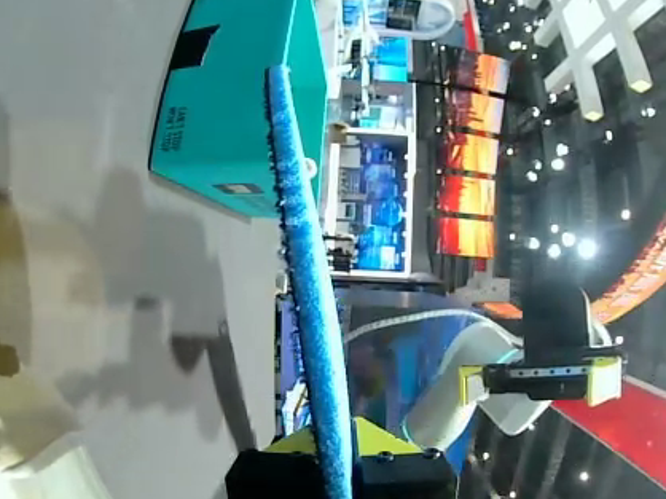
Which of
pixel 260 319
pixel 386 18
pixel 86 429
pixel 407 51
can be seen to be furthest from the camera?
pixel 407 51

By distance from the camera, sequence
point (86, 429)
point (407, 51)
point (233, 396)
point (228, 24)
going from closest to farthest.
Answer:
point (86, 429)
point (228, 24)
point (233, 396)
point (407, 51)

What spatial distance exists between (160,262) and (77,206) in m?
0.149

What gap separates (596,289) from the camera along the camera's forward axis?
4230 mm

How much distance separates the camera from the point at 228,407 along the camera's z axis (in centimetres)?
54.4

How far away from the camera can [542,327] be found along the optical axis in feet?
0.839

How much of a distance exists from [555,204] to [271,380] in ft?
22.034

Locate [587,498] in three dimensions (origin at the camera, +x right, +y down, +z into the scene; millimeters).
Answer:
(4131, 3903, 3130)

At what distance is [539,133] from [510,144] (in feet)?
2.498

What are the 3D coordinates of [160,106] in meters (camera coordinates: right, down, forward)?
(-0.193, -0.166, 0.318)

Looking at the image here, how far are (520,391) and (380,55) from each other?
7.726 metres

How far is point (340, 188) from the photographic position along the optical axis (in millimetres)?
7270

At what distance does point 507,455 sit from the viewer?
18.858 feet

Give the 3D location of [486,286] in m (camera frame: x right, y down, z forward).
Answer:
(3.394, 0.748, 6.896)

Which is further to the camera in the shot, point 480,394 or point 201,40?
point 201,40

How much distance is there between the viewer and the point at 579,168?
16.118 ft

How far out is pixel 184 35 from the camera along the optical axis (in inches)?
12.60

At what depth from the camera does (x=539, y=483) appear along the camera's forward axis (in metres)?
4.476

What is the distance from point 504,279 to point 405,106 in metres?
4.491

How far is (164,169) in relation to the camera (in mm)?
320

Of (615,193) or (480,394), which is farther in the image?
(615,193)

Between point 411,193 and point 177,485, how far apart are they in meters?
7.181

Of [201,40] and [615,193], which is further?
[615,193]
